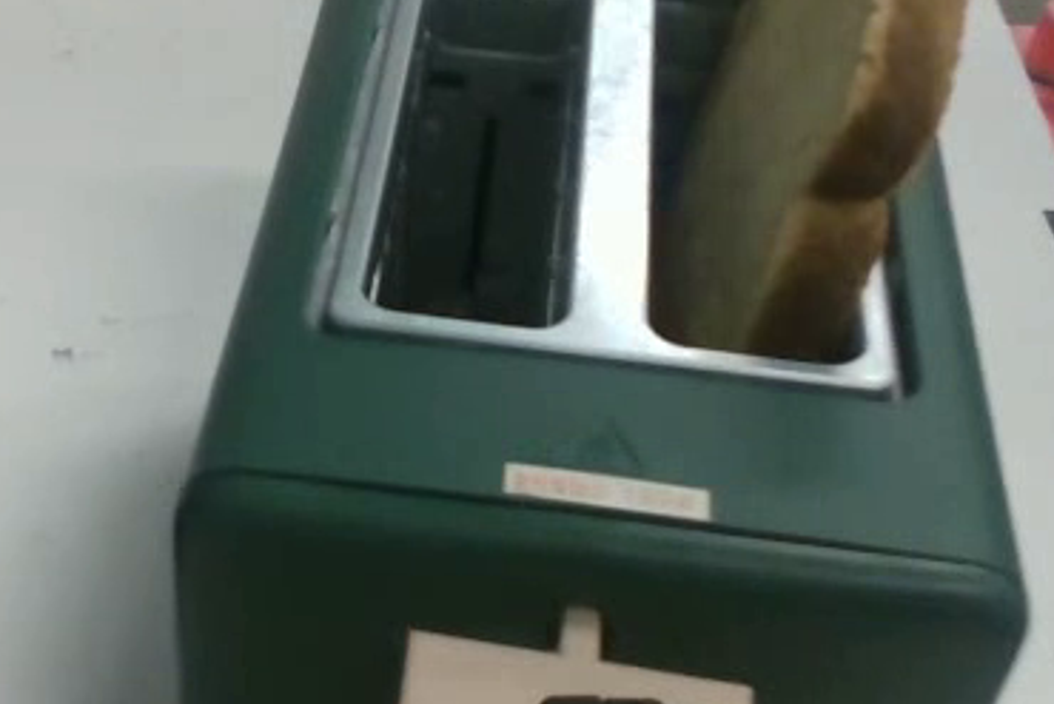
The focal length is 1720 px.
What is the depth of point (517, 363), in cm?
26.9
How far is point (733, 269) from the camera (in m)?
0.290
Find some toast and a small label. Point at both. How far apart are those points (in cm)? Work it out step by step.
Toast: pixel (827, 92), depth ≈ 26.5 cm
Small label: pixel (536, 483), depth ≈ 25.1 cm
Difference across the image ≈ 7.6 cm
Depth difference = 26.5 - 25.1 = 1.4 cm
Distance = √(difference across the image² + depth difference²) = √(7.6² + 1.4²) = 7.7 cm
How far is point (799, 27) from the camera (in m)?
0.287
